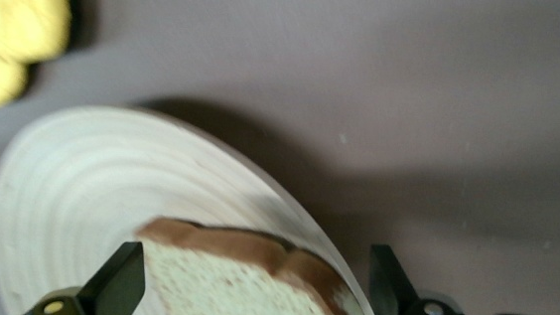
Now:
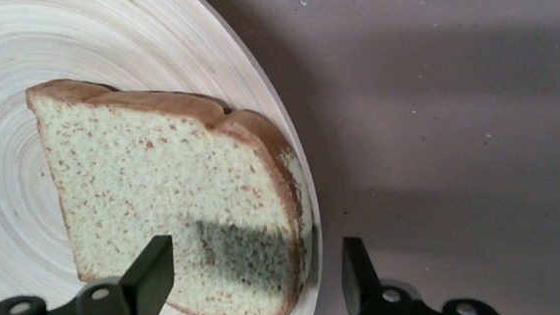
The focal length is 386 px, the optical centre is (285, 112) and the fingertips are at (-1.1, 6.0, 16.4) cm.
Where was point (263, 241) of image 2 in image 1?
out of view
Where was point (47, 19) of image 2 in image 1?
[142, 176]
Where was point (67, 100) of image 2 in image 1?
[162, 242]
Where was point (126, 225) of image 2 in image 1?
out of view
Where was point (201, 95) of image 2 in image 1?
[265, 234]
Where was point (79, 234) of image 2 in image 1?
out of view
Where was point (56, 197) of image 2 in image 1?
[164, 312]
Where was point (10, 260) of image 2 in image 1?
out of view
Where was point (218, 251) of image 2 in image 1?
out of view
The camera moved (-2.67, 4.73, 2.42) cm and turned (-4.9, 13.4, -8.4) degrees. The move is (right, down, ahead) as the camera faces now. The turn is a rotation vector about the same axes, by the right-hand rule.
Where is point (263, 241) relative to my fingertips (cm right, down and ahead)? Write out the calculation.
Same point in image 1: out of view, so can't triangulate
Depth by eye ≈ 15.1 cm
Right of the camera = (x − centre x) × depth / focal length = (263 − 285) × 15.1 / 386 = -0.9 cm
Down from the camera = (y − centre y) × depth / focal length = (241 − 112) × 15.1 / 386 = 5.0 cm
From the fingertips = (right, down, depth) − fingertips = (-0.9, 5.0, 15.1) − (-1.1, 6.0, 16.4) = (0.2, -1.0, -1.3) cm
Between the fingers? maybe
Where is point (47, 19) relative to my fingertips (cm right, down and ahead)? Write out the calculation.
Same point in image 1: (142, 176)
Lens distortion: small
Without the rotation = (142, 176) rotated by (4.9, -13.4, 8.4) degrees = (23, 117)
Disparity in y = 117 − 19 = 98 px
Pixels from centre = 117 − 112 = 5 px
Depth = (focal length × move down − pixels from centre × move ahead) / disparity = (386 × 4.73 − 5 × 2.42) / 98 = (1825.78 − 12.1) / 98 = 1813.68 / 98 = 18.5 cm
Right of the camera ≈ -11.5 cm
Down from the camera ≈ -4.6 cm
From the fingertips = (right, down, depth) − fingertips = (-11.5, -4.6, 18.5) − (-1.1, 6.0, 16.4) = (-10.4, -10.6, 2.1) cm
Between the fingers? no
